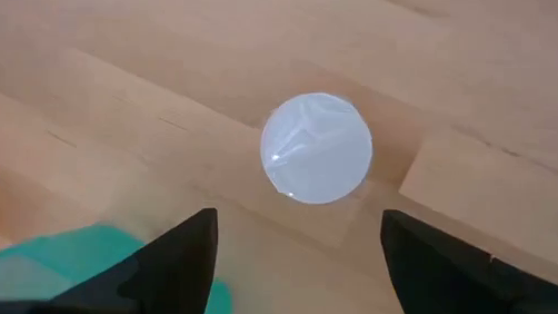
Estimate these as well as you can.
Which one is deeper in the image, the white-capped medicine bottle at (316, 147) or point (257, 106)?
point (257, 106)
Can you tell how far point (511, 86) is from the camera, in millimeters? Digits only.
194
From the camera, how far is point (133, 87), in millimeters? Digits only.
223
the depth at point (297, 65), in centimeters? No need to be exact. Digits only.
21
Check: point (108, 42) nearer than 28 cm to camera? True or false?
True.
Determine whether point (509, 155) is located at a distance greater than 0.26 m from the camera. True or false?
False.
